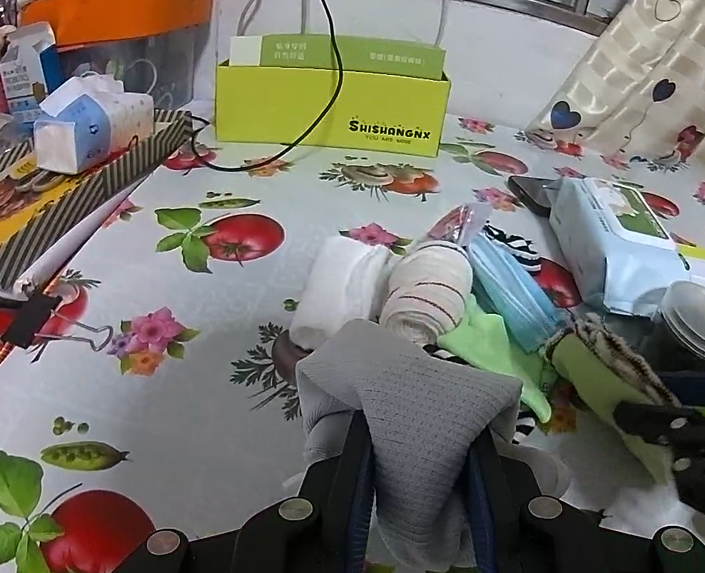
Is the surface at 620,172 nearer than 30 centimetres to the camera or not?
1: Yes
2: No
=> 2
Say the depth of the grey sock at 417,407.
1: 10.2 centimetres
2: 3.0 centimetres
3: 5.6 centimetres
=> 1
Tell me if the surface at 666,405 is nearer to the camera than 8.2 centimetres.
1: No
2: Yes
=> 1
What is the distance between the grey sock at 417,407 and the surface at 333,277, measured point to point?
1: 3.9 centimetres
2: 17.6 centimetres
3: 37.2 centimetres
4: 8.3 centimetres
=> 2
